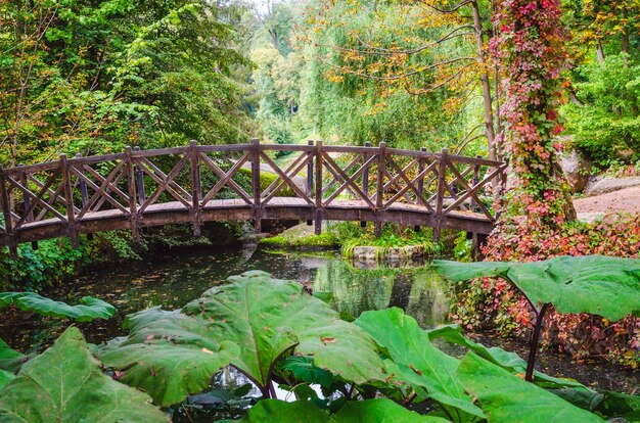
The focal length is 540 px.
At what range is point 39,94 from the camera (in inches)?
411

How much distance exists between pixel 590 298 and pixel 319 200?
833 centimetres

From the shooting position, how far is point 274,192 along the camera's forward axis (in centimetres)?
935

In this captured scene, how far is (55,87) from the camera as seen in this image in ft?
33.4

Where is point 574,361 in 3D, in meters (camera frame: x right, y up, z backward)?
(3.41, -2.01, -7.26)

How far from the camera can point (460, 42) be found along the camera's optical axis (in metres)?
14.2

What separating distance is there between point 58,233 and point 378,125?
29.1 feet

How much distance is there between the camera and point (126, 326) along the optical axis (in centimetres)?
123

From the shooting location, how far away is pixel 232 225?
1545cm

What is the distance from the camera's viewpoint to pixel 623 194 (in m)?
11.5

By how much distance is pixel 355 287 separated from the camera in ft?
38.7

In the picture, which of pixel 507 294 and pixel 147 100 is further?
pixel 147 100

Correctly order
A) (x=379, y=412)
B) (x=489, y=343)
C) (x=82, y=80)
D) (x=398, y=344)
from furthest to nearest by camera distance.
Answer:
(x=82, y=80) > (x=489, y=343) > (x=398, y=344) > (x=379, y=412)

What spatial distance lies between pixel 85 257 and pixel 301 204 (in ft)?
18.5

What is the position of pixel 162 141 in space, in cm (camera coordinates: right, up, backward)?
(-386, 171, -1323)

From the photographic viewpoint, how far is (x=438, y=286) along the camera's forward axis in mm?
11562

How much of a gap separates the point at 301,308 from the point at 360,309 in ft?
31.2

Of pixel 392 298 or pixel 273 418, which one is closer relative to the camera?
pixel 273 418

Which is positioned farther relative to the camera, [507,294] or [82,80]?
[82,80]

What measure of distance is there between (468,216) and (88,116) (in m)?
7.37

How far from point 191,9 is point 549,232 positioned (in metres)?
8.09

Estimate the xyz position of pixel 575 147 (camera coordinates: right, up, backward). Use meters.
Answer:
(7.48, 1.87, -15.88)

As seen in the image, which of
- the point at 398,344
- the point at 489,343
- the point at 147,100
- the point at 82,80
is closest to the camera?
the point at 398,344
